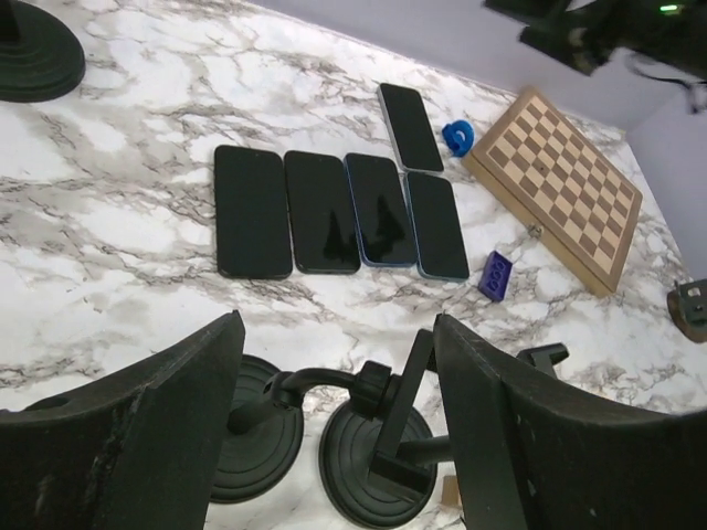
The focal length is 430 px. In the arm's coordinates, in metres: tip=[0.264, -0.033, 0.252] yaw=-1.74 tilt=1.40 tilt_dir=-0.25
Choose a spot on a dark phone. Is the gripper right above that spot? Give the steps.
Dark phone: at (387, 242)
Spot straight below the gripper: (264, 388)
Error right in the image ≈ 0.152 m
Error up in the image ≈ 0.209 m
Image right, in the arm's axes = (cos(yaw), sin(yaw)) = (cos(-1.74), sin(-1.74)) = (-0.168, -0.986)
Image up, in the arm's axes = (-sin(yaw), cos(yaw)) = (0.986, -0.168)
Move = error right × image right + error up × image up = 0.152 × (-0.168, -0.986) + 0.209 × (0.986, -0.168) = (0.181, -0.185) m
New position = tip + move = (0.264, -0.033) + (0.181, -0.185) = (0.445, -0.218) m
Length of the move = √(0.181² + (-0.185)²) = 0.259 m
Lined up (within 0.02 m)? 0.259 ≥ 0.02, so no
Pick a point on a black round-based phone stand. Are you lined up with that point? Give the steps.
Black round-based phone stand: at (349, 436)
Spot straight below the gripper: (264, 388)
Error right in the image ≈ 0.109 m
Error up in the image ≈ 0.000 m
Image right, in the arm's axes = (cos(yaw), sin(yaw)) = (cos(-1.74), sin(-1.74)) = (-0.168, -0.986)
Image up, in the arm's axes = (-sin(yaw), cos(yaw)) = (0.986, -0.168)
Move = error right × image right + error up × image up = 0.109 × (-0.168, -0.986) + 0.000 × (0.986, -0.168) = (-0.018, -0.107) m
New position = tip + move = (0.264, -0.033) + (-0.018, -0.107) = (0.246, -0.140) m
Length of the move = √((-0.018)² + (-0.107)²) = 0.109 m
Lined up (within 0.02 m)? 0.109 ≥ 0.02, so no
